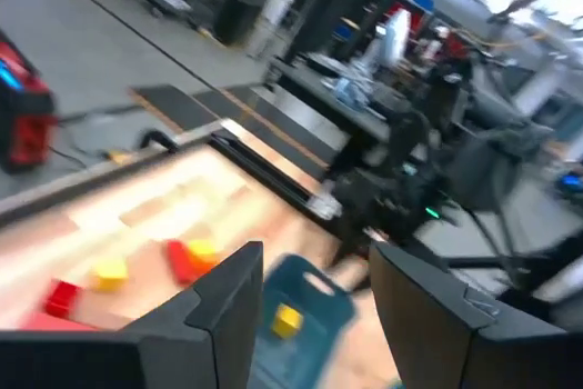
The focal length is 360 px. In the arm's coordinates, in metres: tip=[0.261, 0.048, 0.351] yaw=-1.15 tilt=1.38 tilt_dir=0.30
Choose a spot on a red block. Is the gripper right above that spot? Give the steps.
Red block: pixel (61, 299)
Where the gripper would land: below the image
Offset right in the image: about -0.107 m
Offset up in the image: about 0.191 m
Image right, in the arm's axes = (cos(yaw), sin(yaw)) = (cos(-1.15), sin(-1.15)) = (0.408, -0.913)
Image up, in the arm's axes = (-sin(yaw), cos(yaw)) = (0.913, 0.408)
Move = offset right * image right + offset up * image up = -0.107 * (0.408, -0.913) + 0.191 * (0.913, 0.408) = (0.131, 0.176) m
Target = tip + move = (0.261, 0.048) + (0.131, 0.176) = (0.392, 0.224) m
Length of the move = sqrt(0.131^2 + 0.176^2) = 0.219 m
Lined up (within 0.02 m)? 0.219 >= 0.02, so no
